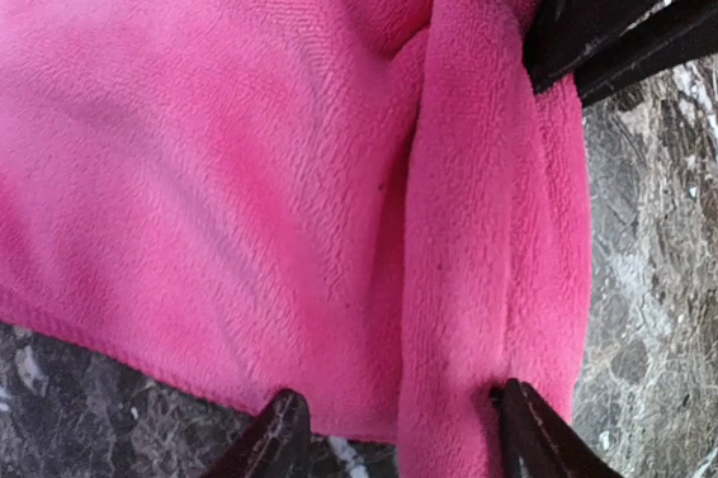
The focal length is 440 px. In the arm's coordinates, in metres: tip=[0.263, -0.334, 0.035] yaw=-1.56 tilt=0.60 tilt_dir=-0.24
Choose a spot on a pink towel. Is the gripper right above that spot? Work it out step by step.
Pink towel: pixel (288, 169)
Spot straight below the gripper: (405, 407)
Error right in the picture ≈ -0.027 m
Error up in the picture ≈ 0.056 m
Picture right, in the arm's axes = (cos(yaw), sin(yaw)) = (cos(-1.56), sin(-1.56)) = (0.011, -1.000)
Picture up, in the arm's axes = (-sin(yaw), cos(yaw)) = (1.000, 0.011)
Move = error right · picture right + error up · picture up = -0.027 · (0.011, -1.000) + 0.056 · (1.000, 0.011) = (0.056, 0.028) m
Goal = tip + move = (0.263, -0.334) + (0.056, 0.028) = (0.319, -0.306) m
Length of the move = √(0.056² + 0.028²) = 0.063 m
Lined up (within 0.02 m)? 0.063 ≥ 0.02, so no
